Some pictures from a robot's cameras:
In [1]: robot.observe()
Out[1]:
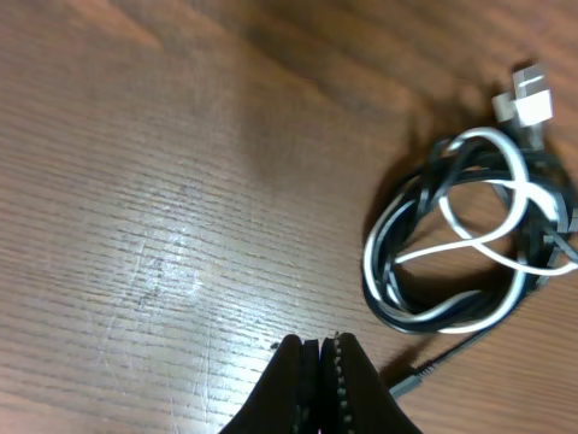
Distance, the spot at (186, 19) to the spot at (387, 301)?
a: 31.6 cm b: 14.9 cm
b

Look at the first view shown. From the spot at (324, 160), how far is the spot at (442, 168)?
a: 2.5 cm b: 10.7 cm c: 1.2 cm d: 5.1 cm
d

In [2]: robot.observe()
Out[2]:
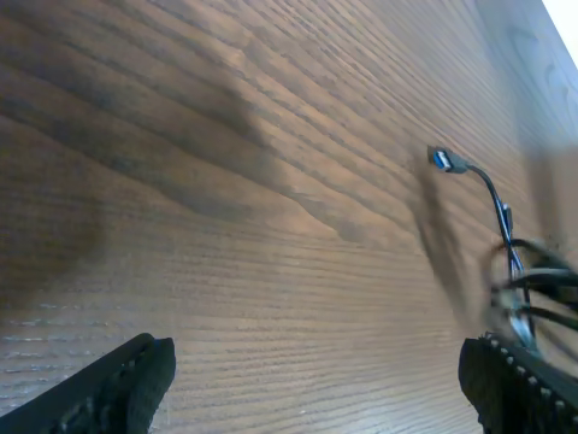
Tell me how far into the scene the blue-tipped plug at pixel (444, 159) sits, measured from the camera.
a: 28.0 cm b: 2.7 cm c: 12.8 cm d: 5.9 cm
a

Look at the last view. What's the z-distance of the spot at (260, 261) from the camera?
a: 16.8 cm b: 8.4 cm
a

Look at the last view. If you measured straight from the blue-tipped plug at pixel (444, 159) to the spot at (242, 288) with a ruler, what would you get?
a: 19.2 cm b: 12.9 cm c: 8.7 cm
a

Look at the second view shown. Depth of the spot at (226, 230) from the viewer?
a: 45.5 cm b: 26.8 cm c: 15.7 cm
c

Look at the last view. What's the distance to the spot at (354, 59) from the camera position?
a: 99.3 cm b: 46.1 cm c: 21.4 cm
c

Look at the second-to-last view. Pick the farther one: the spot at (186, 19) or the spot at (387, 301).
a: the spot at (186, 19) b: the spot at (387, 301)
b

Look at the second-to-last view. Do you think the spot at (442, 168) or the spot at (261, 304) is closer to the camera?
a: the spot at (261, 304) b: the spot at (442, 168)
b

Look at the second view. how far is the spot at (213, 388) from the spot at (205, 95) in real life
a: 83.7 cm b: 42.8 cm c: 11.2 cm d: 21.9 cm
c

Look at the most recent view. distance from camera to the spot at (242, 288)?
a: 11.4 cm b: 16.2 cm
b

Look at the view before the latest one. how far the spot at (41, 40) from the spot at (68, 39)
1.0 cm

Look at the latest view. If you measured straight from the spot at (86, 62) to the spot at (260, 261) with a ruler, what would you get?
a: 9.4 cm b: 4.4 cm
a

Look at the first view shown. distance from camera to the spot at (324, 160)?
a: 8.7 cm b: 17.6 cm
b

